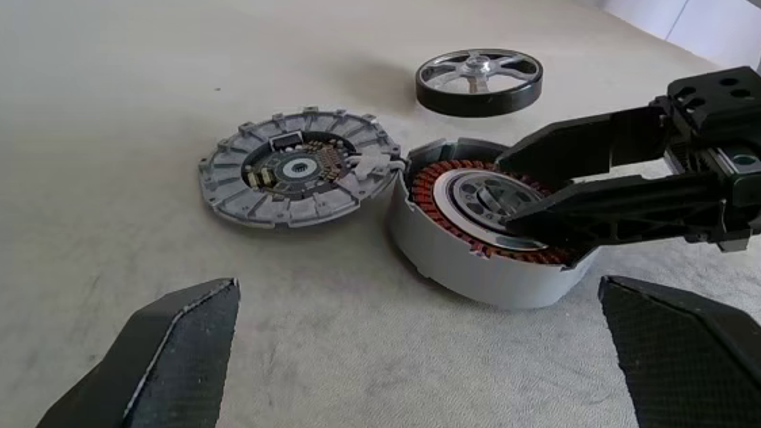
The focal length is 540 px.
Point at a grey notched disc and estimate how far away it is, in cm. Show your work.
Pixel: (283, 174)
Endpoints: (202, 189), (398, 146)
Size in the image = √((398 - 202)² + (189 - 146)²) = 201 px
True size ≈ 8.9 cm
Distance = focal length × true size / size in the image = 540 × 8.9 / 201 = 23.9 cm
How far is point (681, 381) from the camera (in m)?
0.078
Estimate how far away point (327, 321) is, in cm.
19.2
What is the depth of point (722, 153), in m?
0.176
